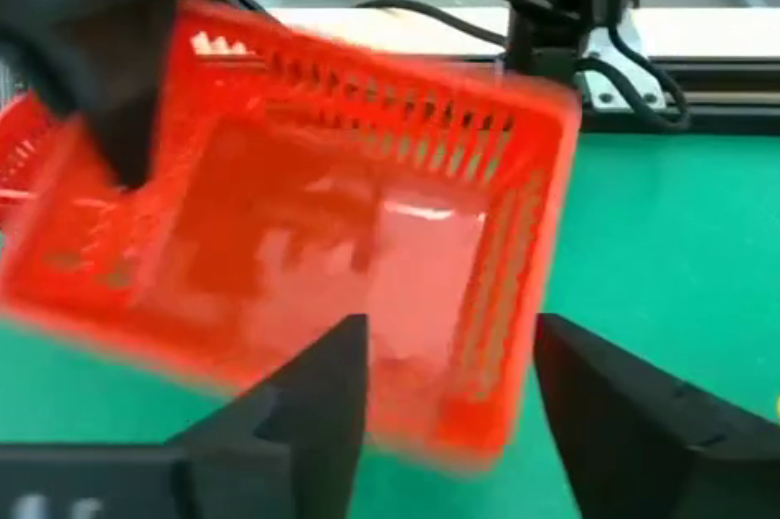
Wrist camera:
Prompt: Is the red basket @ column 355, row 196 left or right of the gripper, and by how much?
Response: Left 1.1 in.

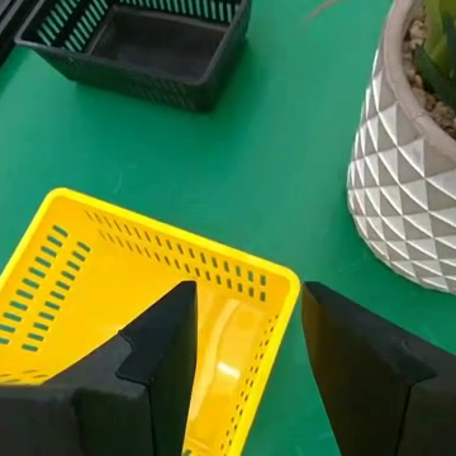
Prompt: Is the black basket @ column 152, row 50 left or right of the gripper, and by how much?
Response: Left 2.4 in.

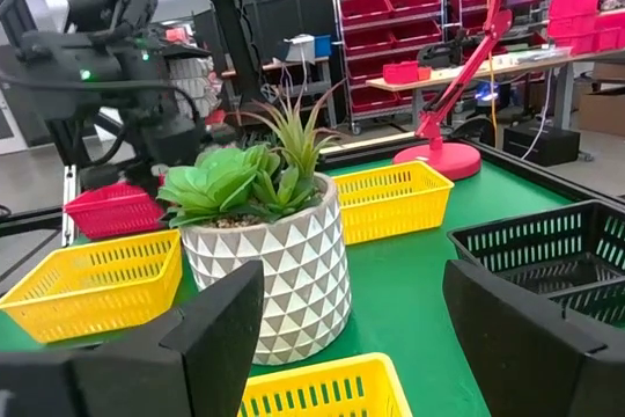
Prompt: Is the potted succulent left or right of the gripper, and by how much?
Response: Left 2.3 in.

